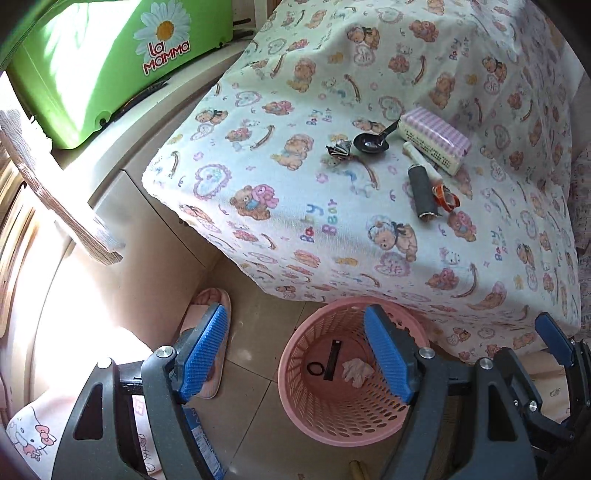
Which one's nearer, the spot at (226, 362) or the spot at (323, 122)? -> the spot at (323, 122)
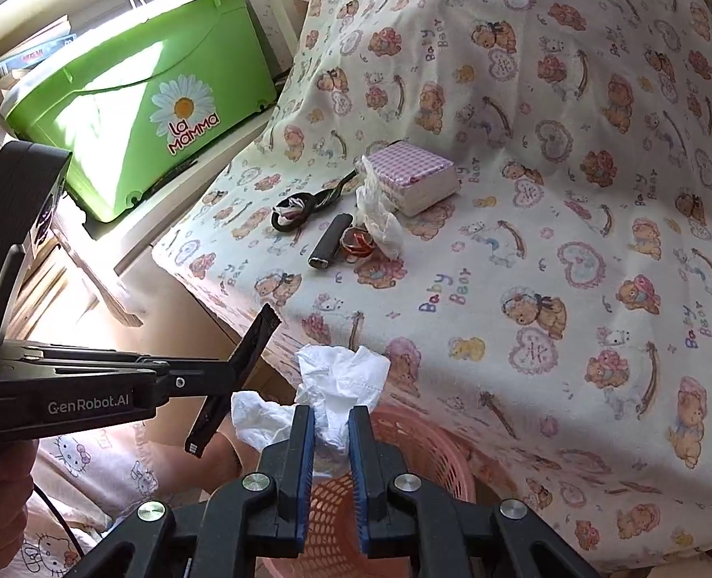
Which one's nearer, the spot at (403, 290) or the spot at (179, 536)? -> the spot at (179, 536)
